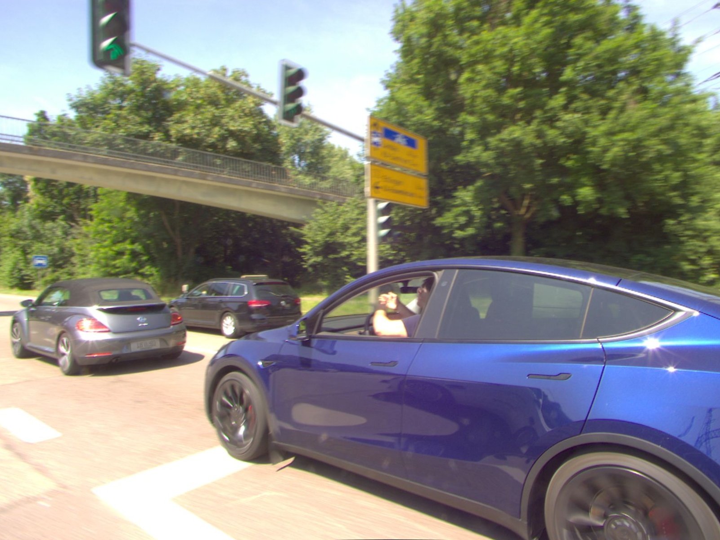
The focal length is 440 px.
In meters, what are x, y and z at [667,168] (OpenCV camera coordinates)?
(9.99, -3.17, 13.77)

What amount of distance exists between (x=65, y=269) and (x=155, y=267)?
11566 mm

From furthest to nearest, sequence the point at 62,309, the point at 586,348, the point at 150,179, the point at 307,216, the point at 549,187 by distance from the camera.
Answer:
the point at 307,216 → the point at 150,179 → the point at 549,187 → the point at 62,309 → the point at 586,348

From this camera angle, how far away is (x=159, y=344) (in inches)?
283

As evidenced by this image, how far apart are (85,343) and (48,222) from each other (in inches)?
1521

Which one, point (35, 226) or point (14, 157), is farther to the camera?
point (35, 226)

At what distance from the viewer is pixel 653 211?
17218 mm

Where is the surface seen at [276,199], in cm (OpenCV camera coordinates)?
(-439, -359, 2387)

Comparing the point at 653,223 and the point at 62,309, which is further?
the point at 653,223

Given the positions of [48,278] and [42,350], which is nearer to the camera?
[42,350]

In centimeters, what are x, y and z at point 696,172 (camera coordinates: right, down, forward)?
(1418, -396, 1779)

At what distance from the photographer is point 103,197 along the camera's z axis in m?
30.4

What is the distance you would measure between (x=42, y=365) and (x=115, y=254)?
2498cm

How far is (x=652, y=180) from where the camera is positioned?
14.0 meters

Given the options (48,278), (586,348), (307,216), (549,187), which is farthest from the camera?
(48,278)

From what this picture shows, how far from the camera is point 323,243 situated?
22.8 meters

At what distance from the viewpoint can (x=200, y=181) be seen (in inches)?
854

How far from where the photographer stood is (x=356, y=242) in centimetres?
2249

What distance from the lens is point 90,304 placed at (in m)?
7.17

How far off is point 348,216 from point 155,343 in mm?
16261

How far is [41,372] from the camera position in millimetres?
7408

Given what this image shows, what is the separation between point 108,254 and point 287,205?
14.1 metres

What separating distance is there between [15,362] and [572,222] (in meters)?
21.4
